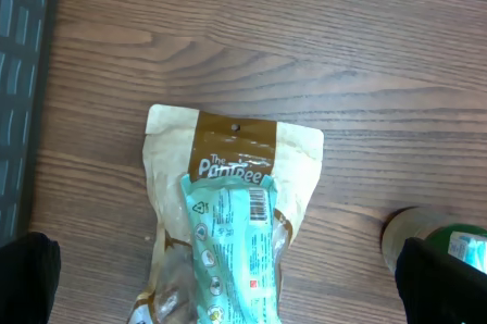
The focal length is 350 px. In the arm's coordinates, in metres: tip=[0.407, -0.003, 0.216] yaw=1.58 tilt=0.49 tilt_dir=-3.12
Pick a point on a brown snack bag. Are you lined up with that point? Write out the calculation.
Brown snack bag: pixel (204, 145)
Where the gripper would land: (224, 181)
Offset right in the picture: about -0.017 m
Offset up in the picture: about 0.028 m
Picture right, in the arm's axes = (cos(yaw), sin(yaw)) = (cos(1.58), sin(1.58)) = (-0.009, 1.000)
Picture up, in the arm's axes = (-sin(yaw), cos(yaw)) = (-1.000, -0.009)
Move = offset right * picture right + offset up * picture up = -0.017 * (-0.009, 1.000) + 0.028 * (-1.000, -0.009) = (-0.028, -0.017) m
New position = tip + move = (0.407, -0.003) + (-0.028, -0.017) = (0.379, -0.020) m
Distance to move = sqrt((-0.028)^2 + (-0.017)^2) = 0.033 m
Lined up (within 0.02 m)? 0.033 >= 0.02, so no
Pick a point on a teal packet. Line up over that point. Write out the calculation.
Teal packet: pixel (230, 204)
Where the gripper would land: (224, 181)
Offset right in the picture: about 0.005 m
Offset up in the picture: about -0.016 m
Picture right, in the arm's axes = (cos(yaw), sin(yaw)) = (cos(1.58), sin(1.58)) = (-0.009, 1.000)
Picture up, in the arm's axes = (-sin(yaw), cos(yaw)) = (-1.000, -0.009)
Move = offset right * picture right + offset up * picture up = 0.005 * (-0.009, 1.000) + (-0.016) * (-1.000, -0.009) = (0.016, 0.005) m
New position = tip + move = (0.407, -0.003) + (0.016, 0.005) = (0.423, 0.002) m
Distance to move = sqrt(0.016^2 + 0.005^2) = 0.017 m
Lined up before the move (within 0.02 m)? 0.017 < 0.02, so yes
